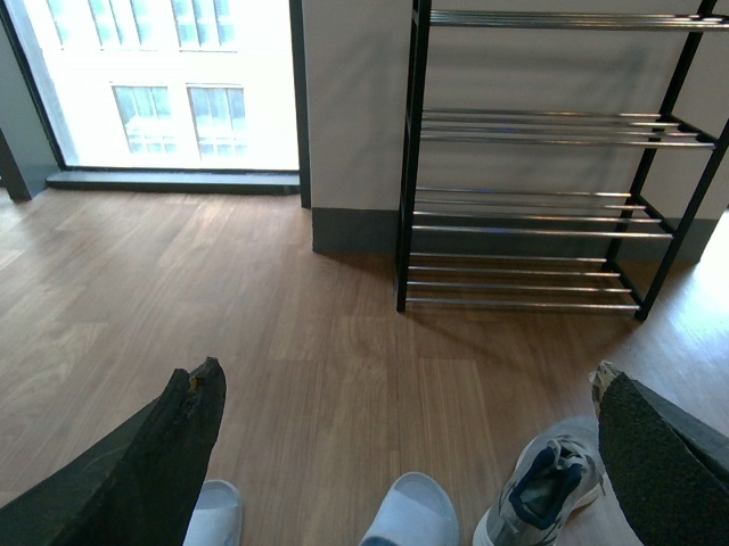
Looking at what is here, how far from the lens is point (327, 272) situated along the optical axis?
1046mm

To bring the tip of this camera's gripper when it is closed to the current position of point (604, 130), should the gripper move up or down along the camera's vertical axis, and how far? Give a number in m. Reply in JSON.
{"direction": "up", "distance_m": 0.319}

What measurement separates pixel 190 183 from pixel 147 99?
372mm

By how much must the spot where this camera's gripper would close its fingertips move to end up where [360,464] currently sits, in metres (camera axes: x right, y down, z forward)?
(-0.014, 0.240, 0.537)

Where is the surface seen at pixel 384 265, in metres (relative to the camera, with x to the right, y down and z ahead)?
(0.048, -0.033, 1.072)

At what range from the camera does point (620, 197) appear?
100.5 cm

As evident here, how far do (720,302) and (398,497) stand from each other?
0.864 meters

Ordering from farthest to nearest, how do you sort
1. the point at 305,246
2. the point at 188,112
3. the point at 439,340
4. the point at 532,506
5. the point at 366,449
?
1. the point at 188,112
2. the point at 305,246
3. the point at 439,340
4. the point at 366,449
5. the point at 532,506

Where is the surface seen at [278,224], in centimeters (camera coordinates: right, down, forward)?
(-23.5, -15.1, 125.4)

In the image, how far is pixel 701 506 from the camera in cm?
7.0

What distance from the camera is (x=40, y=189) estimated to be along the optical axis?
1.523 meters

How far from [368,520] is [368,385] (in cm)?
22.4

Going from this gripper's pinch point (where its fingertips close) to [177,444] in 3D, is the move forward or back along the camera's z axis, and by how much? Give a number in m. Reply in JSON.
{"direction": "back", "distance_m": 0.024}

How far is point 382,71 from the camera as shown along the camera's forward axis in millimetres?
859

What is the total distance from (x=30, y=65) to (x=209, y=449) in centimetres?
182.5

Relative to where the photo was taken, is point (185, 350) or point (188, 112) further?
point (188, 112)

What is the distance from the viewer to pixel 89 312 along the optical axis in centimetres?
91.0

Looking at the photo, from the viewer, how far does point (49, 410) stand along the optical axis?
706 mm

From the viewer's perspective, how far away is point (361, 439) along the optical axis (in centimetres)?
67.1

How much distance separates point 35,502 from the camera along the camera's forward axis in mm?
60

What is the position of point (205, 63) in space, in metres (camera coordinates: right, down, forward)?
(-0.535, -0.732, 1.525)

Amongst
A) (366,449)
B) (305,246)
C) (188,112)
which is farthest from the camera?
(188,112)

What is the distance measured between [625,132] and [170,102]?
4.698 ft

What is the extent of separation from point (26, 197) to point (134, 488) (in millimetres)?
1803

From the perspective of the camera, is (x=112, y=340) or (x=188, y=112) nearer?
(x=112, y=340)

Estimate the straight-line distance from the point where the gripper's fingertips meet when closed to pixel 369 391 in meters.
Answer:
0.663

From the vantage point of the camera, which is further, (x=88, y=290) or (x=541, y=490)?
(x=88, y=290)
